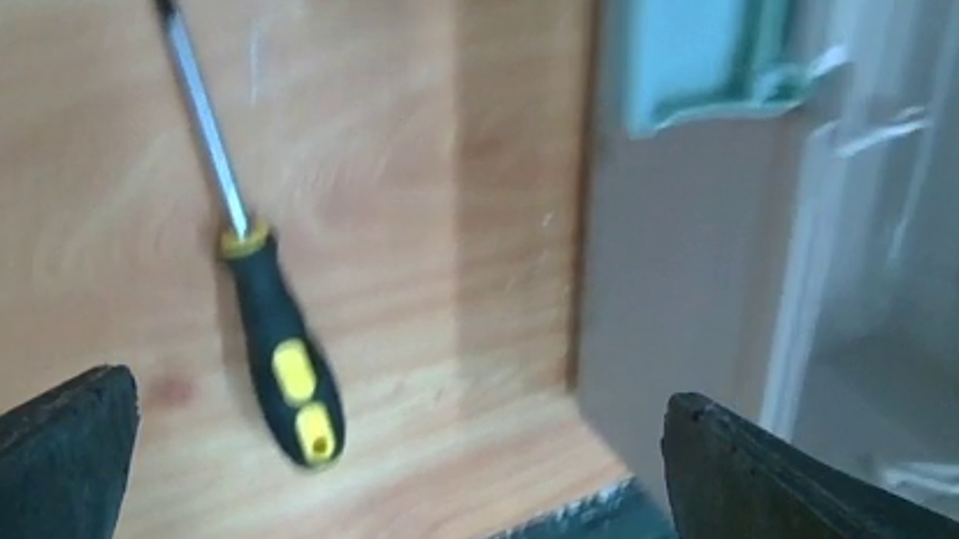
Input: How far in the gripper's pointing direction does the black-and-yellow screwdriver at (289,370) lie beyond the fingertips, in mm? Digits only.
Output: 74
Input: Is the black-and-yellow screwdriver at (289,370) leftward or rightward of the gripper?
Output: left
